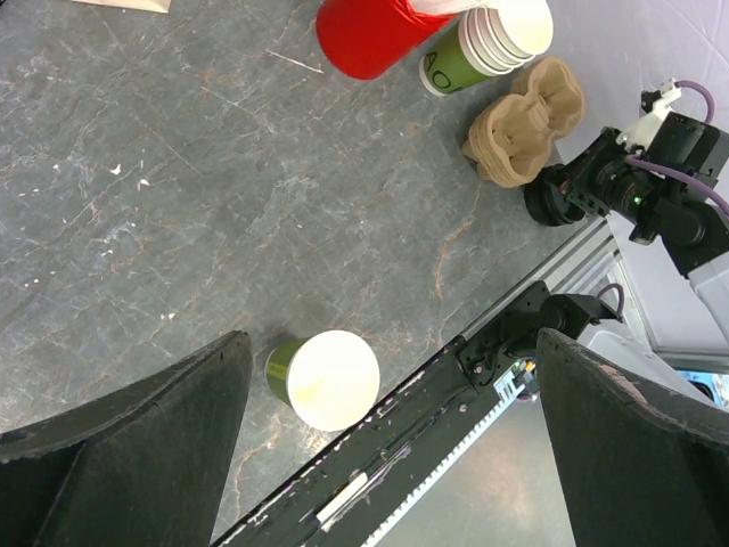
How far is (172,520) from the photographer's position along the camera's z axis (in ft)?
0.32

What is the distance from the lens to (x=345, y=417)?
44.3cm

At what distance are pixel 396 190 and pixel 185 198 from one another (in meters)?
0.25

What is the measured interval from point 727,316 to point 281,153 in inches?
18.71

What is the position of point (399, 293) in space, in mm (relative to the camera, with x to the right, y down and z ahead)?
(44, 25, 614)

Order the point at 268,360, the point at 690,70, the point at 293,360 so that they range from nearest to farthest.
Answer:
the point at 293,360, the point at 268,360, the point at 690,70

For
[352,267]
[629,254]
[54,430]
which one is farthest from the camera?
[629,254]

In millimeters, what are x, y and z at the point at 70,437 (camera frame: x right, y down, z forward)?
(-43, 24, 75)

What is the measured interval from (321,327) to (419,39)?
329mm

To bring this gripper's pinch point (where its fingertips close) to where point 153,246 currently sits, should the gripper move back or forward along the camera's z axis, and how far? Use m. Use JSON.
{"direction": "forward", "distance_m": 0.332}

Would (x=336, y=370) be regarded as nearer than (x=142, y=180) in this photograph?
Yes

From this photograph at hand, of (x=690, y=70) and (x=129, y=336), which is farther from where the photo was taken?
(x=690, y=70)

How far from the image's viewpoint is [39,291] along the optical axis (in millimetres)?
434

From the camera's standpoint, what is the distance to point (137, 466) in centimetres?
8.5

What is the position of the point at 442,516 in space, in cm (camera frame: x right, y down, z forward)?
(10.0, 30.9, 61.7)

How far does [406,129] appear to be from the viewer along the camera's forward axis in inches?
25.07

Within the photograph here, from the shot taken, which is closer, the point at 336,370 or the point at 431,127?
the point at 336,370

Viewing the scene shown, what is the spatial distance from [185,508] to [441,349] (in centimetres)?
55.5

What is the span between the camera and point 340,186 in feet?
1.91

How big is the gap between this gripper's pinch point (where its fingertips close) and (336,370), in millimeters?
304

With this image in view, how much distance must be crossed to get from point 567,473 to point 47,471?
106mm

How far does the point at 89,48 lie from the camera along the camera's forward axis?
466 mm

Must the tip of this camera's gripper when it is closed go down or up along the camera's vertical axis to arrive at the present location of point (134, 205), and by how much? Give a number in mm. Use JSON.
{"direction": "up", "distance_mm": 83}

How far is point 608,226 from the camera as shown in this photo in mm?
839

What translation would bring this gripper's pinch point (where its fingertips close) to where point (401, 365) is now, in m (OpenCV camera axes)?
(0.038, 0.094, 0.458)

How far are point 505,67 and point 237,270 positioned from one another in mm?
380

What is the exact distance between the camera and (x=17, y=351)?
0.42m
